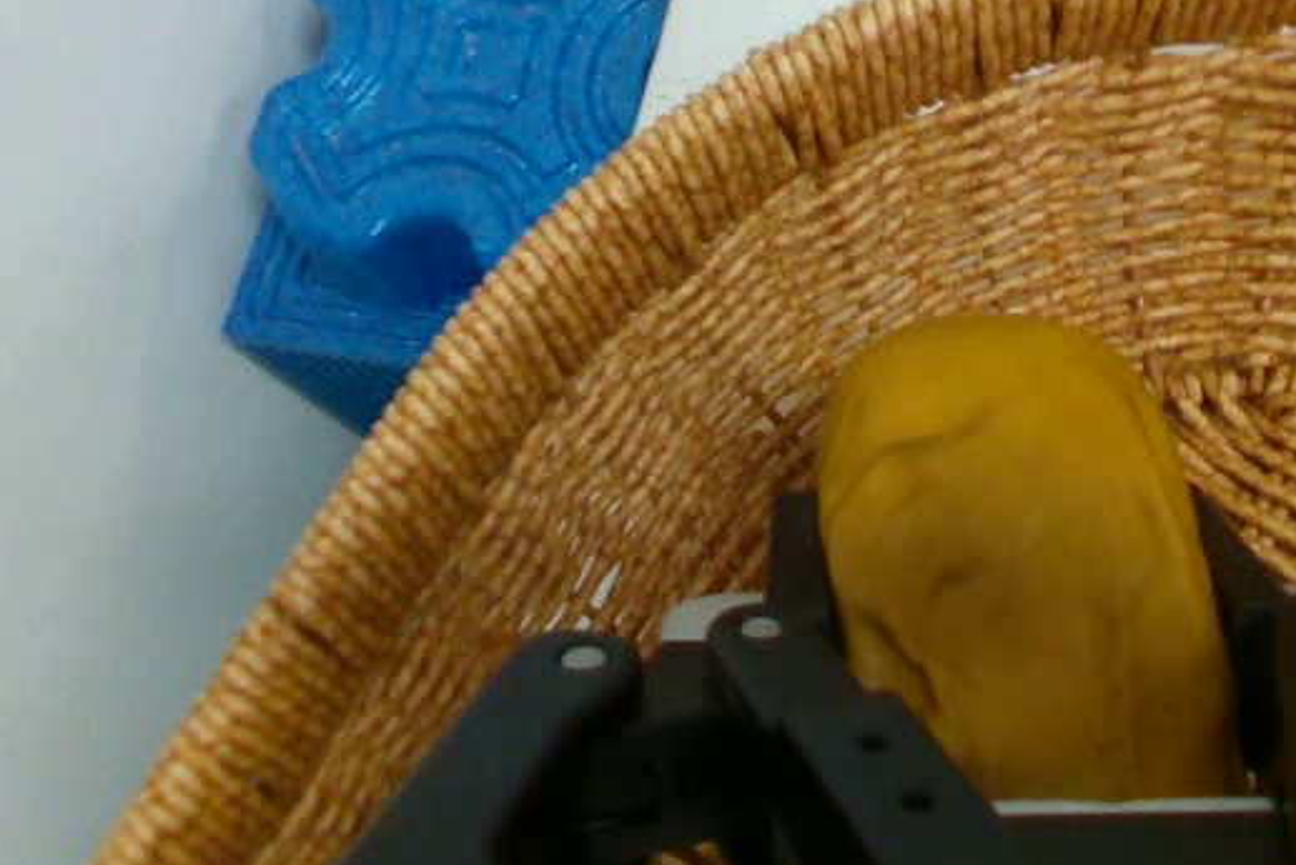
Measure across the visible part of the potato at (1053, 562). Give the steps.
Actual span ≈ 3.9 cm
Endpoints: (834, 607), (1198, 534)
Span in pixels = √((1198 - 834)² + (607 - 534)²) = 371 px
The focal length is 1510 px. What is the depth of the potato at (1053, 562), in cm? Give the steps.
Distance = focal length × actual span / span in pixels = 1510 × 3.9 / 371 = 15.9 cm
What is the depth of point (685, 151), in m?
0.208
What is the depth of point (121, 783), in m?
0.419
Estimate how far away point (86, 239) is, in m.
0.390
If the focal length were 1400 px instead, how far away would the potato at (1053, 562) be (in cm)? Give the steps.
Distance = focal length × actual span / span in pixels = 1400 × 3.9 / 371 = 14.7 cm
